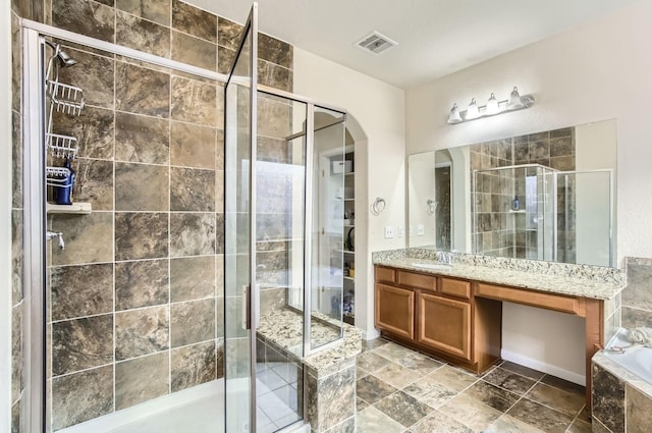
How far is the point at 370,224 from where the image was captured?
10.6 feet

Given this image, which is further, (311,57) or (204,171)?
(311,57)

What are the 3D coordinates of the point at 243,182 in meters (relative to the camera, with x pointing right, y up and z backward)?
(-0.39, 0.16, -1.44)

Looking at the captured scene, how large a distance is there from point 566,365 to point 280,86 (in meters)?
3.30

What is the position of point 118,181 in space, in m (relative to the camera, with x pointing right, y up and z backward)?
(-1.33, 0.22, -1.91)

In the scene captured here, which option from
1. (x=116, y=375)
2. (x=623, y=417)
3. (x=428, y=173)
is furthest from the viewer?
(x=428, y=173)

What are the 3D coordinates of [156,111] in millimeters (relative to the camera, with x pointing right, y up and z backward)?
(-1162, 719, -2045)

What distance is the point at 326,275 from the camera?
2141 millimetres

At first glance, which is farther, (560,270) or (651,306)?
(560,270)

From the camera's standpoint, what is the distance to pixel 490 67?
285 centimetres

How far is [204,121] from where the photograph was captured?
2.24 metres

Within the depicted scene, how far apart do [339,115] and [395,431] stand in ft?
6.63

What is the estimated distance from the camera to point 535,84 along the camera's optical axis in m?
2.58

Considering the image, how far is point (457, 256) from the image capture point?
10.2 feet

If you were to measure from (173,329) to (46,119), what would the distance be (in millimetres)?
1462

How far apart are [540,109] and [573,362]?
208cm

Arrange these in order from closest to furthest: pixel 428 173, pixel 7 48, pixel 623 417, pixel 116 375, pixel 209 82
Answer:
pixel 7 48
pixel 623 417
pixel 116 375
pixel 209 82
pixel 428 173

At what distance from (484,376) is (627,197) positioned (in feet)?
5.64

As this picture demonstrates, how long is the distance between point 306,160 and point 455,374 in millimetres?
2157

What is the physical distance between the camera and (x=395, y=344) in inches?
121

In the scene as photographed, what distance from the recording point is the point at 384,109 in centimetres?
340

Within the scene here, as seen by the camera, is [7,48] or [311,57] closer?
[7,48]

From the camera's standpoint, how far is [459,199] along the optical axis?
10.3ft
